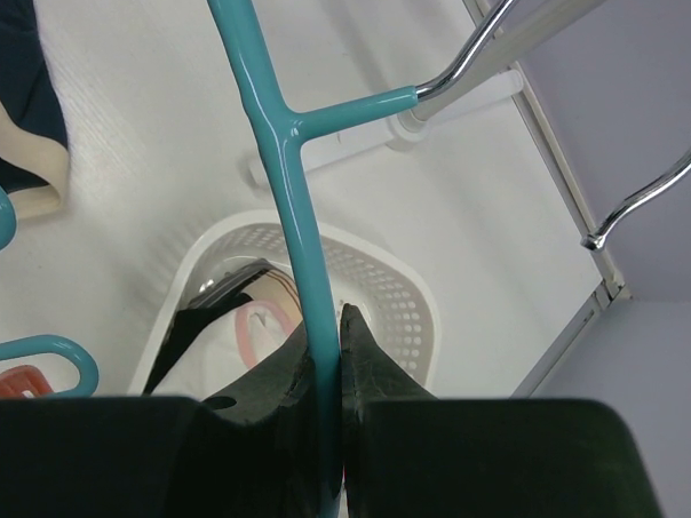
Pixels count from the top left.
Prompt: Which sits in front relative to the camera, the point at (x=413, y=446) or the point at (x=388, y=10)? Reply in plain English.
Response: The point at (x=413, y=446) is in front.

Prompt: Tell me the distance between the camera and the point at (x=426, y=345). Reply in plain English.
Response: Depth: 16.4 in.

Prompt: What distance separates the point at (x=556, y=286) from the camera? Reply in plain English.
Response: Close to 24.2 in.

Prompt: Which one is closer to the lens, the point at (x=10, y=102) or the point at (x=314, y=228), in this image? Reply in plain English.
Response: The point at (x=314, y=228) is closer.

